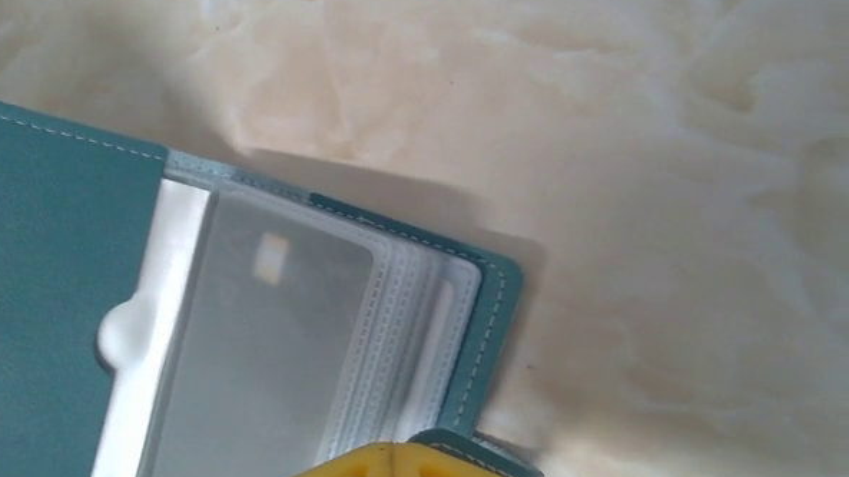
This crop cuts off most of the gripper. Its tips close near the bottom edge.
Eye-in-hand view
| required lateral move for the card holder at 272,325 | left |
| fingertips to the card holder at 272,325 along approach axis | 4 cm |
